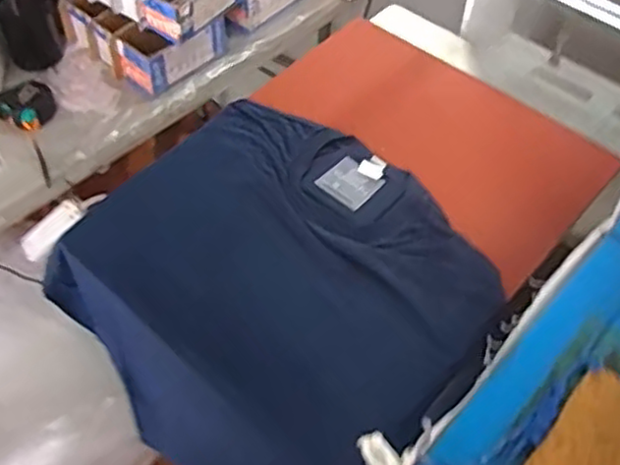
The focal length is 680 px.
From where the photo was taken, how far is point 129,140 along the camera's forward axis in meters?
1.060

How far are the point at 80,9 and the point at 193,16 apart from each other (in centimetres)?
23.4

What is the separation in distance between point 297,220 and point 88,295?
268 millimetres

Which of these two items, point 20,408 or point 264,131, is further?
point 20,408

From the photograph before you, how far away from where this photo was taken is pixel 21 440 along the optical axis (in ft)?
3.398

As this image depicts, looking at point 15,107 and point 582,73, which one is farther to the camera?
point 582,73

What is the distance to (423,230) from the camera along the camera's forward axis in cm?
75.4

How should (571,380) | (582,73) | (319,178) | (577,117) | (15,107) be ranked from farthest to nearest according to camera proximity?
(582,73), (15,107), (577,117), (319,178), (571,380)

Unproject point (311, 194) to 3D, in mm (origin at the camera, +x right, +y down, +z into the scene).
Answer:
(2, -45, 783)

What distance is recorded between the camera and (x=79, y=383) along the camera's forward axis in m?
1.062

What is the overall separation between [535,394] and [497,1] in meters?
0.823

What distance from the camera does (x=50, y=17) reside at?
112.9 centimetres

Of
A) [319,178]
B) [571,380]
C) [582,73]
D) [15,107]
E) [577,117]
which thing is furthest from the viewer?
[582,73]

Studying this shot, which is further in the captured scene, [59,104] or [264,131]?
[59,104]

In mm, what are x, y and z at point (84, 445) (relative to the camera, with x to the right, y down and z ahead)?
(-348, 329, 1057)

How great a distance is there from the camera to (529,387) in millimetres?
517

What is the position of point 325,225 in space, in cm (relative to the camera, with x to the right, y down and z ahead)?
(1.7, -0.8, 76.0)

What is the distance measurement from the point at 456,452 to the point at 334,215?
1.117 ft

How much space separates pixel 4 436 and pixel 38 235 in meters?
0.310

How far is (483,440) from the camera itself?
1.603 feet

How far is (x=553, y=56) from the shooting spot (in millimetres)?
1125

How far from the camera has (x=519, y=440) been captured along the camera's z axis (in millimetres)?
486

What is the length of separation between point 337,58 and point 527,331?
507 millimetres
